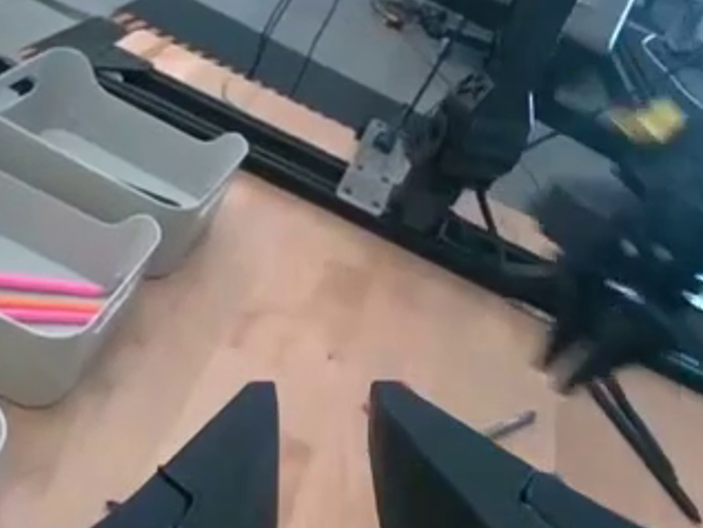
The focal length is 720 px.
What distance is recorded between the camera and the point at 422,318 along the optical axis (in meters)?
0.663

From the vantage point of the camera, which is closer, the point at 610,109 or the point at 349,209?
the point at 349,209

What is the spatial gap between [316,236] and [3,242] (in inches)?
11.28

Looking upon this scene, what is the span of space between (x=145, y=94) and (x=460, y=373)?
41.7 centimetres

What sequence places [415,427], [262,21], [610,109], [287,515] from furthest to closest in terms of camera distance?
[262,21], [610,109], [287,515], [415,427]

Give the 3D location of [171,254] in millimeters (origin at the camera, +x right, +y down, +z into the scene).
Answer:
(-139, -8, 541)

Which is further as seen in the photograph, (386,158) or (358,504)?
(386,158)

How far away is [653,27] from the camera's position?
1.341 metres

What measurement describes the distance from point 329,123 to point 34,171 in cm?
41.5

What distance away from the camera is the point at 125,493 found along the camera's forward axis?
417 millimetres

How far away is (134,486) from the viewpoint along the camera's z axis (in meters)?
0.422

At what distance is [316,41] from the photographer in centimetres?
317.8

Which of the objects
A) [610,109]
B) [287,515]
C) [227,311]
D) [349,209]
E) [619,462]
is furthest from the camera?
[610,109]

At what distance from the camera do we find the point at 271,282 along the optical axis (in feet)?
2.015

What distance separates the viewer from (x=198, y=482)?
7.0 cm

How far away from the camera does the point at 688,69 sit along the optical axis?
1313mm

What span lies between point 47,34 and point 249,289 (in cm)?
221.6

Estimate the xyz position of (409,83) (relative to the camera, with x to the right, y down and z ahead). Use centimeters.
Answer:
(23.9, -78.6, 322.0)

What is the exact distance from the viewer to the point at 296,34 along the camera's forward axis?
3.166 meters

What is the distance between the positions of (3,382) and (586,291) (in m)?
0.365

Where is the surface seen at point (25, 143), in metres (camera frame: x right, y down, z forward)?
(-0.237, -0.089, 0.500)

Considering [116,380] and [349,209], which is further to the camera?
[349,209]

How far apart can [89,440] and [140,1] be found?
2.765m
